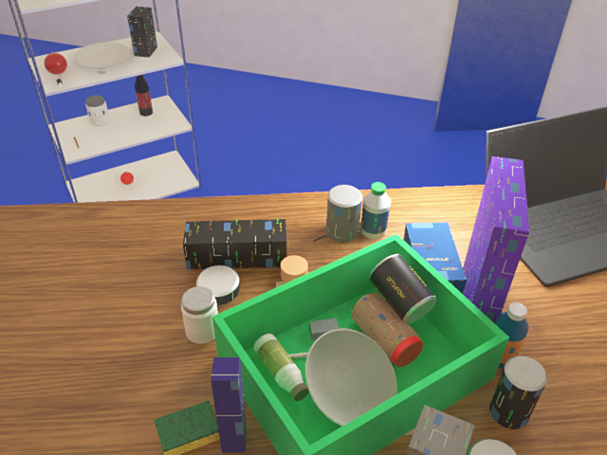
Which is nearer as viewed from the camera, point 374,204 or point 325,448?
point 325,448

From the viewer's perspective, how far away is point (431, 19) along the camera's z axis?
127.77 inches

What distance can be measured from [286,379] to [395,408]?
0.672 feet

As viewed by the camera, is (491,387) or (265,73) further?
(265,73)

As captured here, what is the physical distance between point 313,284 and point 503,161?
40.9 centimetres

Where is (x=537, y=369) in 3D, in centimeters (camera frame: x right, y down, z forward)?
(37.1, 22.5, 98.2)

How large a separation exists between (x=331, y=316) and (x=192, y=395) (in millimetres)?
306

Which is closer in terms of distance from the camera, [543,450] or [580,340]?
[543,450]

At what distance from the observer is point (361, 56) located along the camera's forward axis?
137.44 inches

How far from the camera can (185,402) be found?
106.9cm

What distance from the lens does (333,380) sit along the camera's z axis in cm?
106.5

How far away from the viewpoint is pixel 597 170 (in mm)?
1480

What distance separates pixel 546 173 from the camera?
1.433 meters

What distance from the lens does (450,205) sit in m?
1.473

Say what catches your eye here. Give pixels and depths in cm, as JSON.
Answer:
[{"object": "block", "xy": [321, 327], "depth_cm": 116.4}, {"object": "jar", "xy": [199, 314], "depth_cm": 110.3}]

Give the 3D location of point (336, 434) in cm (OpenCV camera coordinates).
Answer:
(4.7, 30.0, 89.6)

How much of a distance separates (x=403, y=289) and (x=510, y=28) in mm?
2277

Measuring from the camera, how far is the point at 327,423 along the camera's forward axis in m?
1.039
